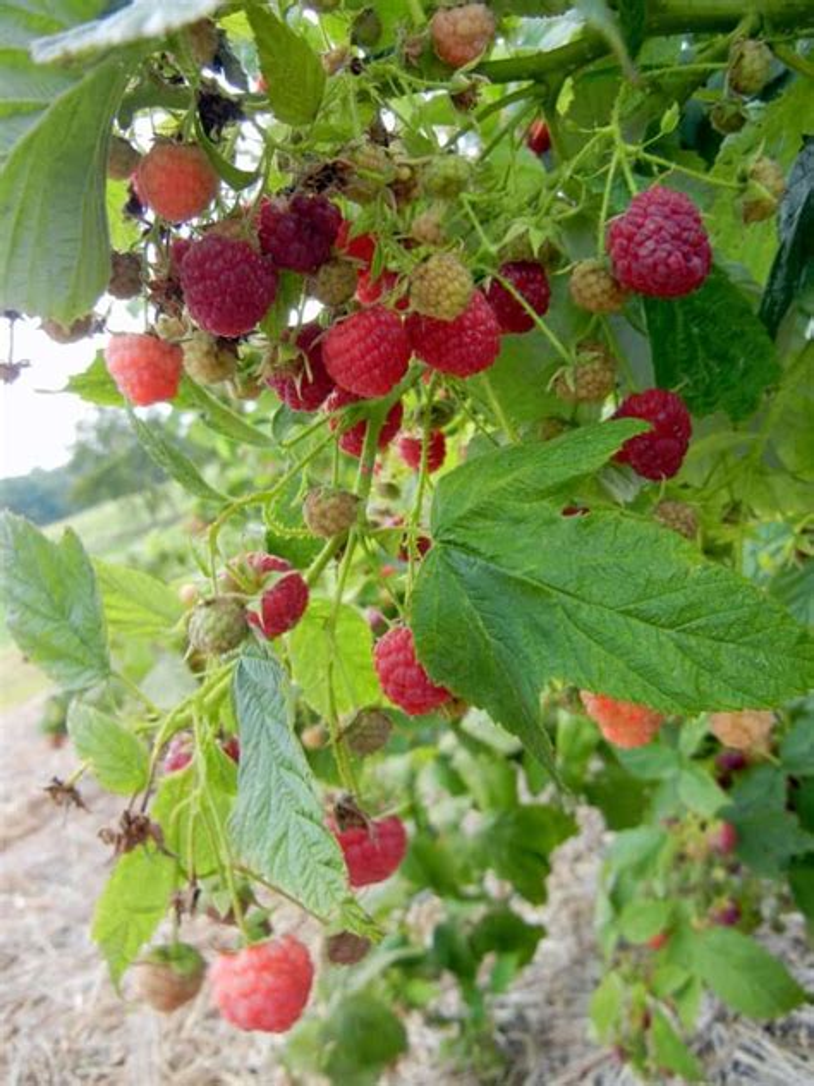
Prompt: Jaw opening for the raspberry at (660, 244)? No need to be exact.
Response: 20 mm

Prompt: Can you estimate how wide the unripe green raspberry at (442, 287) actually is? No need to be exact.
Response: 13 mm

